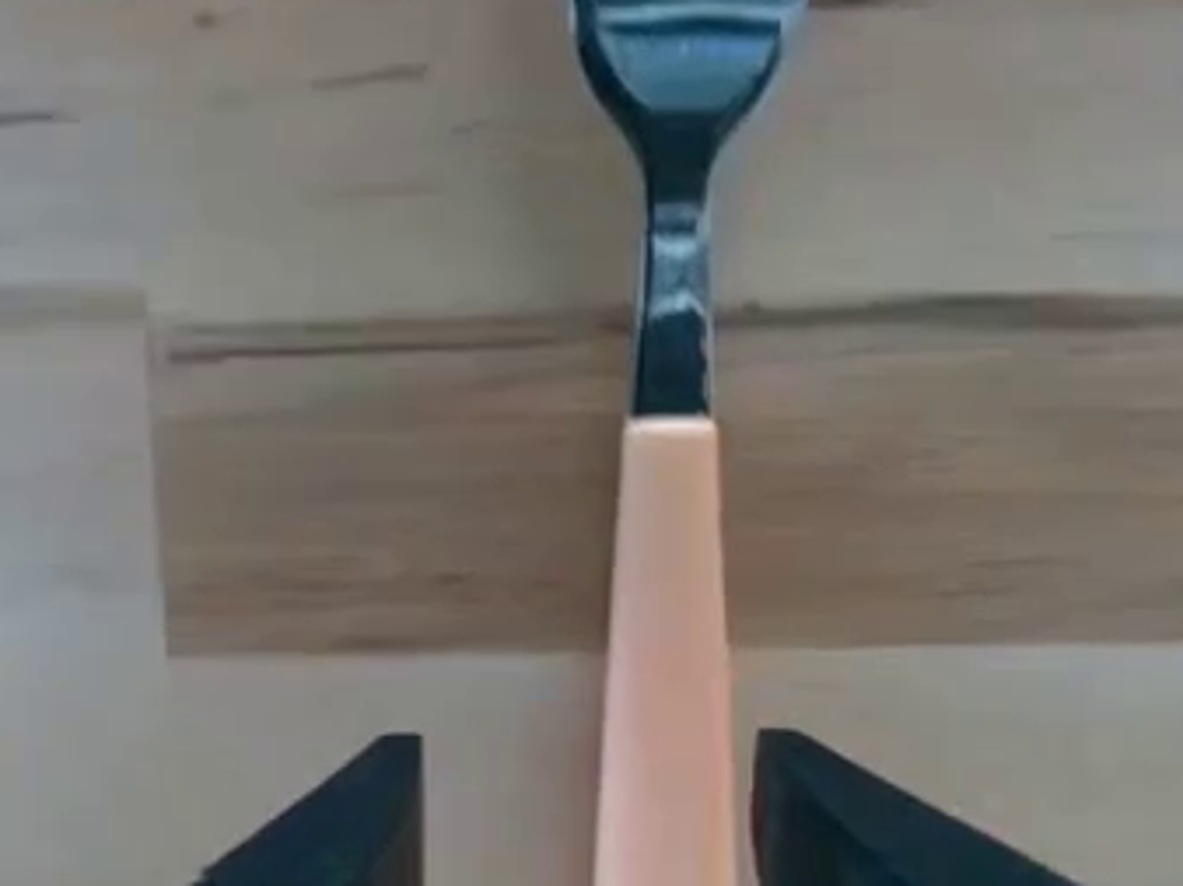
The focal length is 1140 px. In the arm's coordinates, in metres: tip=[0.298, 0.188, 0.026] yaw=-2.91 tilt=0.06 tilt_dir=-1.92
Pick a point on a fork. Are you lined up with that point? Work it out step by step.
Fork: pixel (673, 793)
Going straight down, the gripper lands at: (557, 630)
Error right in the image ≈ 0.014 m
Error up in the image ≈ -0.016 m
Image right, in the arm's axes = (cos(yaw), sin(yaw)) = (cos(-2.91), sin(-2.91)) = (-0.973, -0.230)
Image up, in the arm's axes = (-sin(yaw), cos(yaw)) = (0.230, -0.973)
Move = error right · image right + error up · image up = 0.014 · (-0.973, -0.230) + (-0.016) · (0.230, -0.973) = (-0.017, 0.012) m
Goal = tip + move = (0.298, 0.188) + (-0.017, 0.012) = (0.281, 0.200) m
Distance to move = √((-0.017)² + 0.012²) = 0.021 m
Lined up (within 0.02 m)? 0.021 ≥ 0.02, so no
